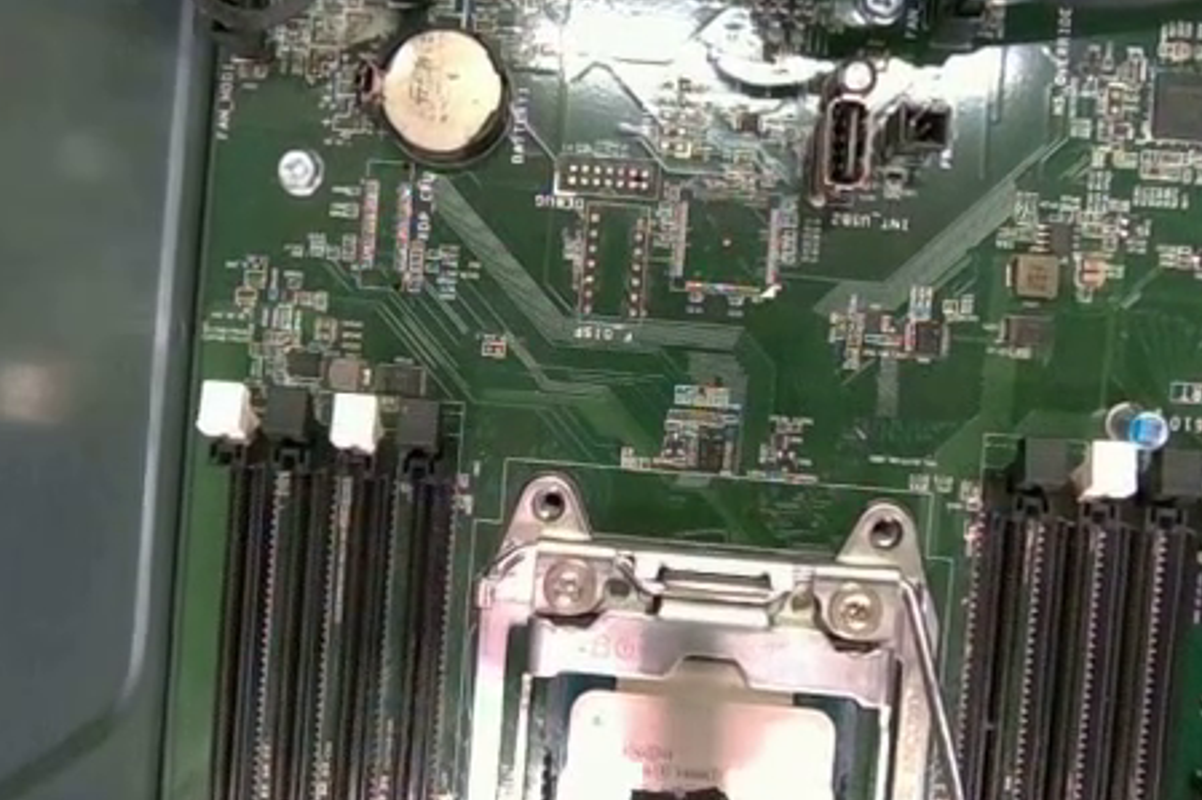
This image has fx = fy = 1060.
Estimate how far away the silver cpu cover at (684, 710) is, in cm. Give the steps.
Physical size ≈ 7.5 cm
Endpoints: (475, 695), (929, 729)
Size in pixels = sqrt((929 - 475)^2 + (729 - 695)^2) = 455 px
Depth = focal length * physical size / size in pixels = 1060 * 7.5 / 455 = 17.5 cm
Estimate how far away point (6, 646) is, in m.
0.14
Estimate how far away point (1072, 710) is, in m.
0.17
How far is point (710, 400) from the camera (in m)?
0.18
